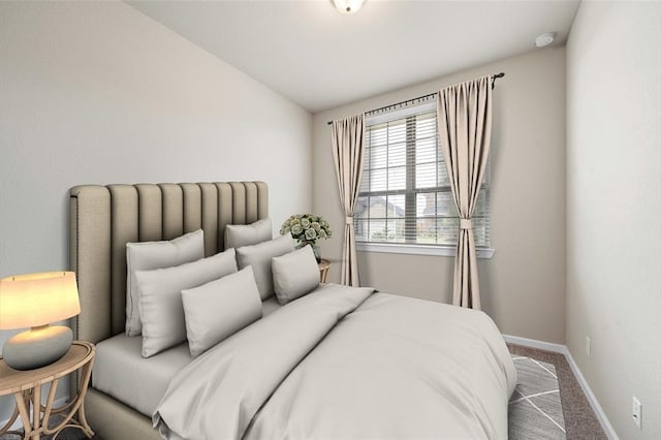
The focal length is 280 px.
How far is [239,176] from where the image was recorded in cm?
278

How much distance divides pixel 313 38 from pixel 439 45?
3.61ft

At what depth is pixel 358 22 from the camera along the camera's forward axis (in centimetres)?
211

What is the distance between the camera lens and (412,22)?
83.4 inches

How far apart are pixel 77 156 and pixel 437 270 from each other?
3193mm

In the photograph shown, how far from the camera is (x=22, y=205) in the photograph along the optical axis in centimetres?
150

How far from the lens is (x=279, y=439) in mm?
866

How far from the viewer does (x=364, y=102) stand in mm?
3502

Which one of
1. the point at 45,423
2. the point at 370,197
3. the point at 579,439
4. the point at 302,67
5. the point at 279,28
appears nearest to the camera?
the point at 45,423

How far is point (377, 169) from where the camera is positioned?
139 inches

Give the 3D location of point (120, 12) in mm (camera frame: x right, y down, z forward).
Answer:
(-1430, -1409, 1885)

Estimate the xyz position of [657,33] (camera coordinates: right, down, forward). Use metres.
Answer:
(1.33, -0.76, 1.13)

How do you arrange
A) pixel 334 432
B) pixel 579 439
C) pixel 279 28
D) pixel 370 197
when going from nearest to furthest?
pixel 334 432
pixel 579 439
pixel 279 28
pixel 370 197

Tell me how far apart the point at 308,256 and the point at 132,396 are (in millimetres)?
1300

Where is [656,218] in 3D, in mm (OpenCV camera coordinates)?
(1354, -6, 1151)

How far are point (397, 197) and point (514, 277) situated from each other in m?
1.45

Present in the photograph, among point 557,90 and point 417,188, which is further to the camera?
point 417,188

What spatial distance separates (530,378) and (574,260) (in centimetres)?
100

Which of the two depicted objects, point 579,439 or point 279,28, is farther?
point 279,28

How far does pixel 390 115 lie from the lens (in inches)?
131

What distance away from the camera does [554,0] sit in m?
1.92

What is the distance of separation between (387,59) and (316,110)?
1402 mm
